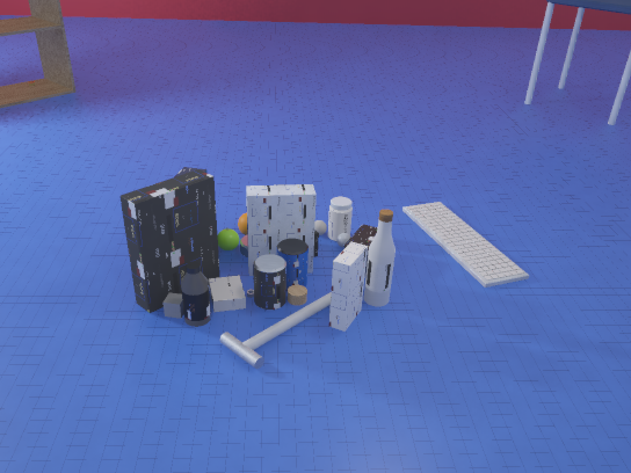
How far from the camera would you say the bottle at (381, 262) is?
Approximately 1.33 meters
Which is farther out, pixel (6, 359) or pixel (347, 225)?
Pixel (347, 225)
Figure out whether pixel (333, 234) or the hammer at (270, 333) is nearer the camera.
The hammer at (270, 333)
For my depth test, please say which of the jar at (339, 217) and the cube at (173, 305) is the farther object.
The jar
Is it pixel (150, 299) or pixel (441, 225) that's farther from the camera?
Pixel (441, 225)
